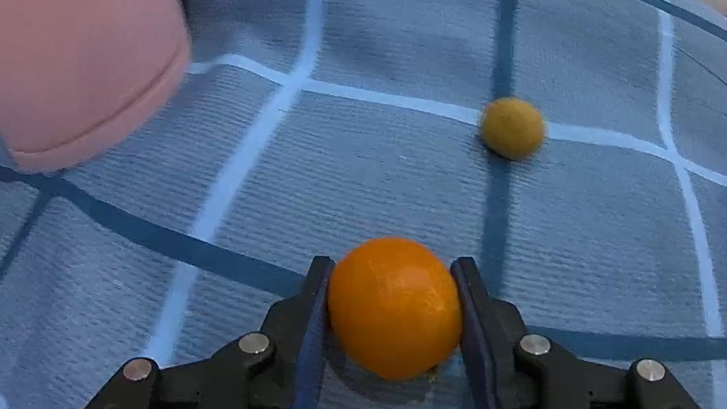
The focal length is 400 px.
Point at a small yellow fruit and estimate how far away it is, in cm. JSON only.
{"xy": [513, 125], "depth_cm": 15.9}
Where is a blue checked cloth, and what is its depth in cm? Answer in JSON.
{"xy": [351, 49], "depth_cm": 20.3}
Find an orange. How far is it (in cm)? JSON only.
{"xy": [394, 308], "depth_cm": 9.1}
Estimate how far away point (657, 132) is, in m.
0.18
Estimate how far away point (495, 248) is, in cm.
14.1
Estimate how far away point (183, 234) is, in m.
0.13
